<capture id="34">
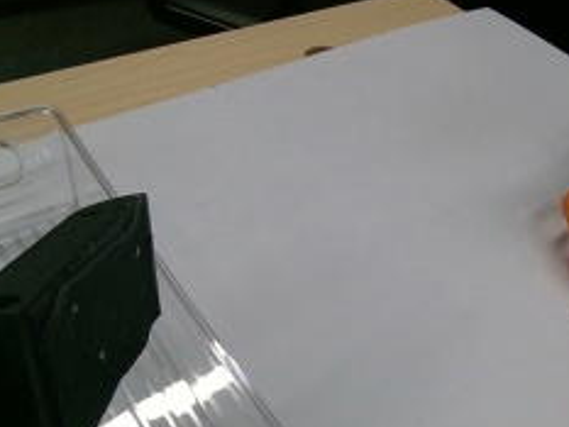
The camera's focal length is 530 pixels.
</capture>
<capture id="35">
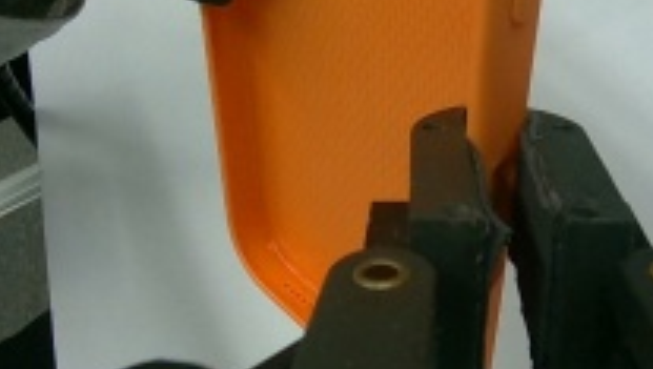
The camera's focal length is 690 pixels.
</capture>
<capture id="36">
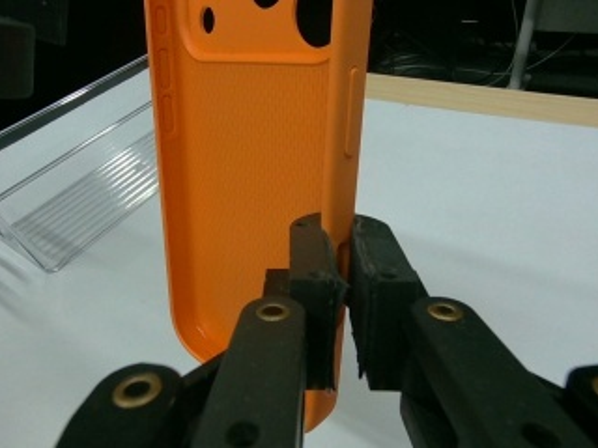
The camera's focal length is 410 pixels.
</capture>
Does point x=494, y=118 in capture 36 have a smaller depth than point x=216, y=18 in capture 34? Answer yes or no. Yes.
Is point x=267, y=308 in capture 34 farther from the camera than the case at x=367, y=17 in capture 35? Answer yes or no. Yes.
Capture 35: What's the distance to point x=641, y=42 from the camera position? Approximately 11.0 inches.
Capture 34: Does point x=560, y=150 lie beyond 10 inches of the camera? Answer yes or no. Yes.
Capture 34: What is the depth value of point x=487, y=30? Approximately 23.2 inches.
